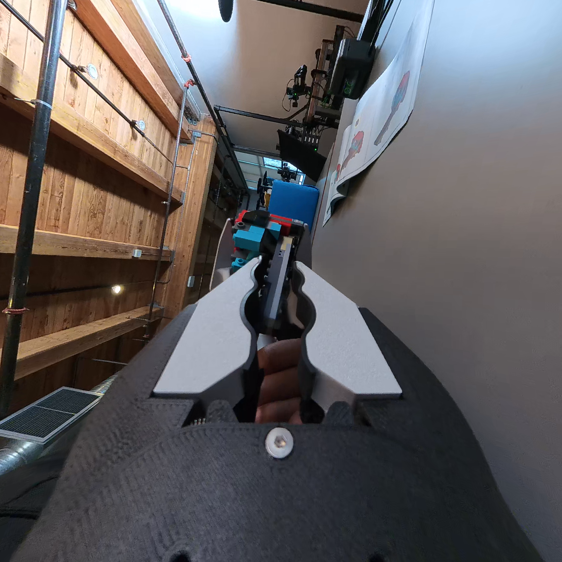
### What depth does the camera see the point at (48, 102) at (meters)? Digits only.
1.80

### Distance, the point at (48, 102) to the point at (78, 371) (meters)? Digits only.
3.29

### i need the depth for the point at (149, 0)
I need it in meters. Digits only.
2.68

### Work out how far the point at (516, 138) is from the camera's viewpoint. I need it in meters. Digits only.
0.10

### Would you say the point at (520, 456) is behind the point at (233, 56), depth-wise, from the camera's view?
no

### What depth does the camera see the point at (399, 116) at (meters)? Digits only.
0.23

